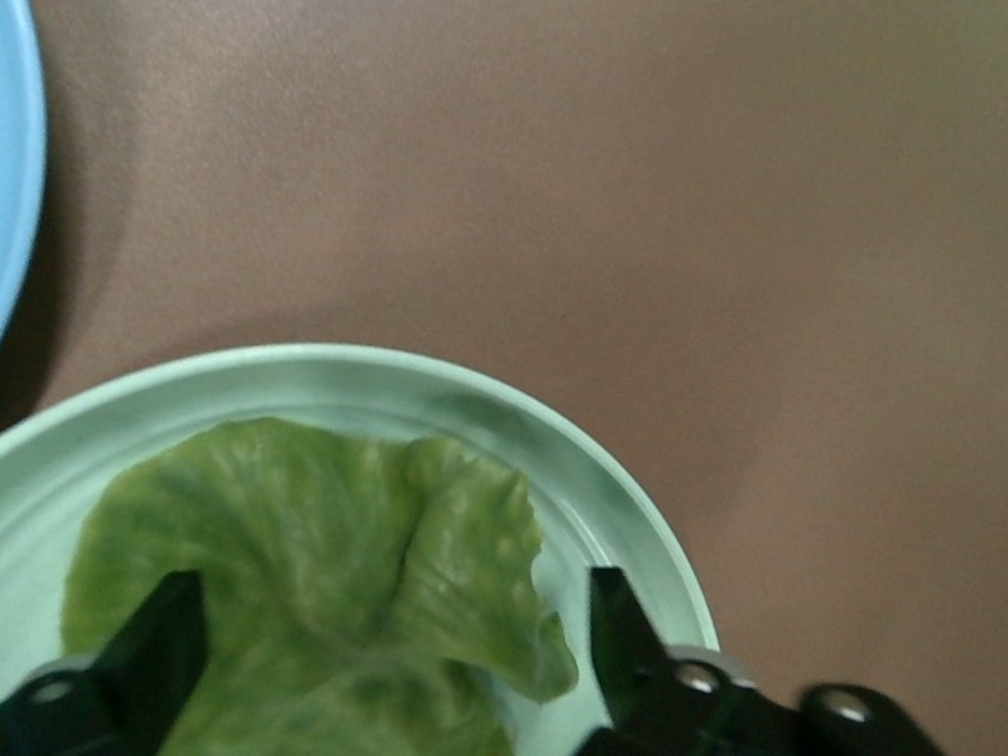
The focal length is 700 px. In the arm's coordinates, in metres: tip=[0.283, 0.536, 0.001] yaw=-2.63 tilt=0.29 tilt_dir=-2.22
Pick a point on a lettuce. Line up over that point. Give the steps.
Lettuce: at (324, 587)
Going straight down, the gripper lands at: (397, 580)
Error right in the image ≈ -0.018 m
Error up in the image ≈ 0.008 m
Image right, in the arm's axes = (cos(yaw), sin(yaw)) = (cos(-2.63), sin(-2.63)) = (-0.872, -0.490)
Image up, in the arm's axes = (-sin(yaw), cos(yaw)) = (0.490, -0.872)
Move = error right × image right + error up × image up = -0.018 × (-0.872, -0.490) + 0.008 × (0.490, -0.872) = (0.020, 0.002) m
New position = tip + move = (0.283, 0.536) + (0.020, 0.002) = (0.303, 0.538) m
Distance to move = √(0.020² + 0.002²) = 0.02010 m
Lined up already (within 0.02 m)? 0.02010 ≥ 0.02, so no
